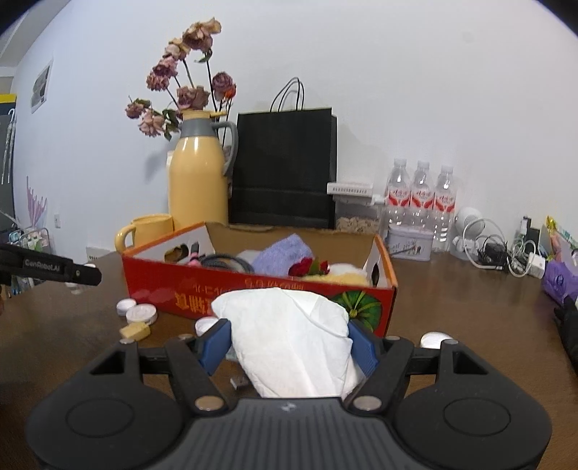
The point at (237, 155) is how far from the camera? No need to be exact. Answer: 0.65 meters
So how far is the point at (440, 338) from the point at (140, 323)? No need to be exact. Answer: 0.33 meters
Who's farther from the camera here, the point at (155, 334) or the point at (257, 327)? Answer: the point at (155, 334)
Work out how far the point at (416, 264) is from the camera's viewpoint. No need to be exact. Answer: 0.53 meters
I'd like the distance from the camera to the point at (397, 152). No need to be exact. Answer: 0.62 meters
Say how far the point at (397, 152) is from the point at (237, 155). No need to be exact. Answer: 0.42 meters
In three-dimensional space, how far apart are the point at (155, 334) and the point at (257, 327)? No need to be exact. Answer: 0.20 meters
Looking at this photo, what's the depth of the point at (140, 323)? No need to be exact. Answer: 0.26 meters
